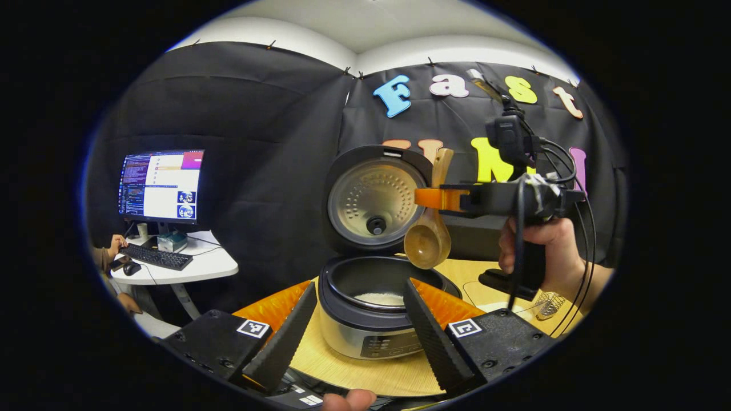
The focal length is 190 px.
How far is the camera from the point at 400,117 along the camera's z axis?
0.868 m

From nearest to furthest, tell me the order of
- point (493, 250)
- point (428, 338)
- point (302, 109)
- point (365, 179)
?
point (428, 338)
point (365, 179)
point (493, 250)
point (302, 109)

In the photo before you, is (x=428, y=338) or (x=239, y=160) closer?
(x=428, y=338)

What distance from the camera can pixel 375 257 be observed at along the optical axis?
371mm

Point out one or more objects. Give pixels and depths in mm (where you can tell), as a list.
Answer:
- rice cooker [371, 308]: 182 mm
- lit monitor [160, 185]
- wooden table [365, 374]
- white desk [200, 266]

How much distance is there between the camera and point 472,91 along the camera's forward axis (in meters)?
0.626

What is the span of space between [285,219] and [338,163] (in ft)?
2.383

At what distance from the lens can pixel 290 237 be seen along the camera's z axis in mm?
900

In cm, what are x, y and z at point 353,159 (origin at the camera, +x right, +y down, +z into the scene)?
(-1.6, -8.3, 26.9)

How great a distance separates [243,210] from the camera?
732 millimetres

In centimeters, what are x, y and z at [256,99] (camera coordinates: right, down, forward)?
(-53.9, -61.0, 62.7)

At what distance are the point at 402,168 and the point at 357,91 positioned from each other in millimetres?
1126

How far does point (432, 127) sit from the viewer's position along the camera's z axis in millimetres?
773

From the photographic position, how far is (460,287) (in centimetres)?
46.1

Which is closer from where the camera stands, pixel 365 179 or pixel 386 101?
pixel 365 179

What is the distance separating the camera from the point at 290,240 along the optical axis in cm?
90.5

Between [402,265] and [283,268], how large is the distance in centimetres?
77.8

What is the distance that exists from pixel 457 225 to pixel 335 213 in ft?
1.977
